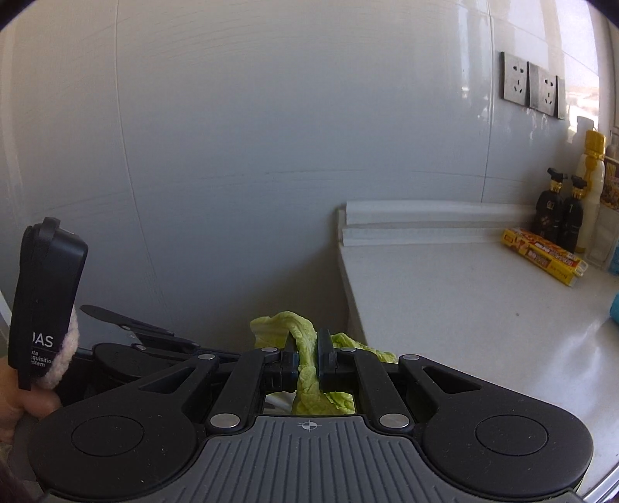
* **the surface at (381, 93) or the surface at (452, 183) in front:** the surface at (381, 93)
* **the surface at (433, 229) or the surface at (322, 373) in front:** the surface at (322, 373)
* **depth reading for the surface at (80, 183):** 37.7 centimeters
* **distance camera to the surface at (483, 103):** 35.6 centimeters
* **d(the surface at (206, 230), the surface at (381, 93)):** 34.7 centimeters
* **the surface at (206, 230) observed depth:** 45.0 centimeters
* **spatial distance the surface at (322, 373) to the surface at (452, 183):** 44.2 centimeters
